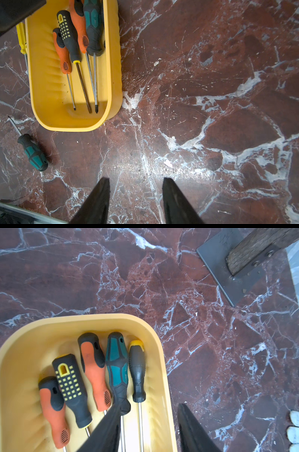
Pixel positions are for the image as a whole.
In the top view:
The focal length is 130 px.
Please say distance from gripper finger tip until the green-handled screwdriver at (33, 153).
Approximately 0.317 meters.
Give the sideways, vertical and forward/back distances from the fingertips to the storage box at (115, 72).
Left 0.032 meters, up 0.045 meters, forward 0.136 meters.
